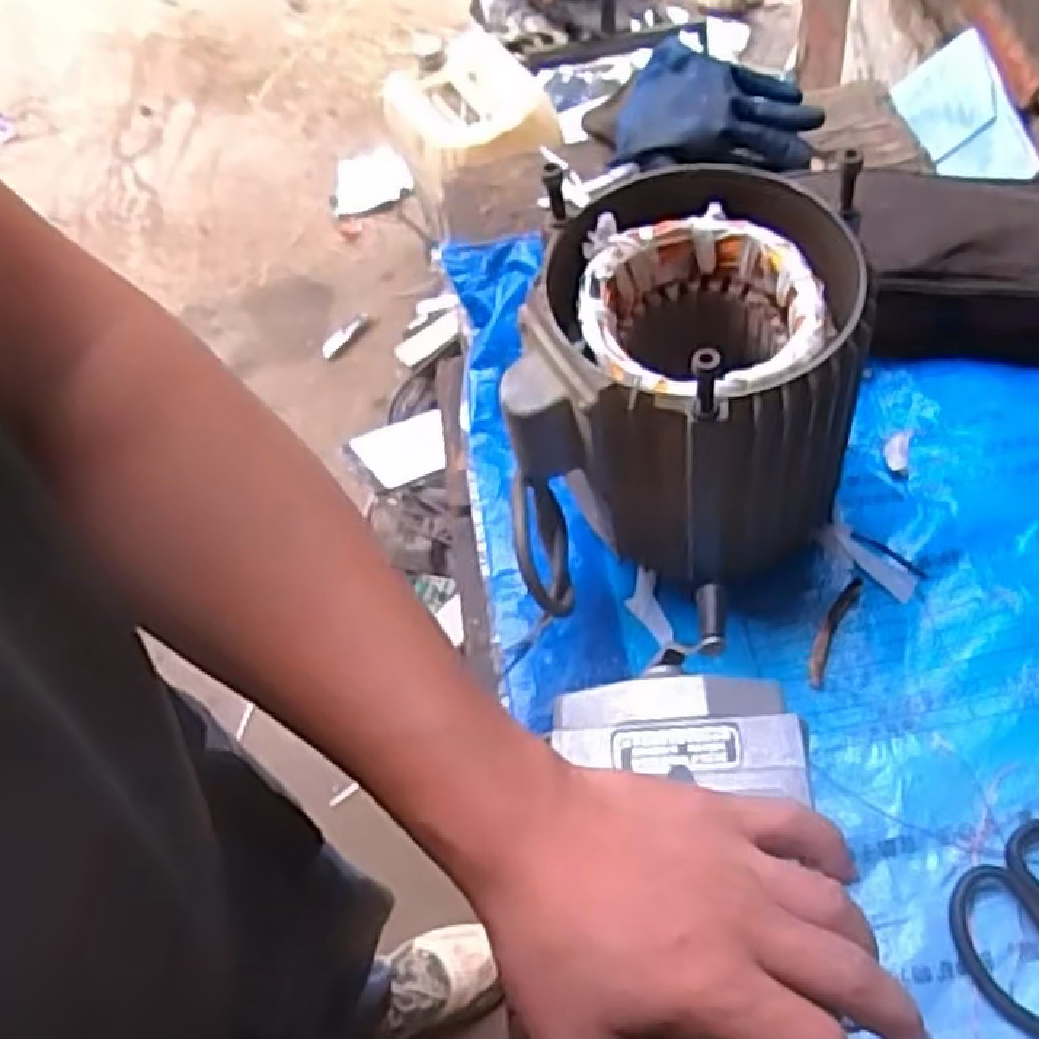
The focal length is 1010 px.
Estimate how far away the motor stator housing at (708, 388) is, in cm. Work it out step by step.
Edge pixels: (697, 163), (697, 591)
Physical size ≈ 23.0 cm
Size in pixels = 591 - 163 = 428 px
Distance from the camera = focal length × physical size / size in pixels = 1010 × 23.0 / 428 = 54.3 cm
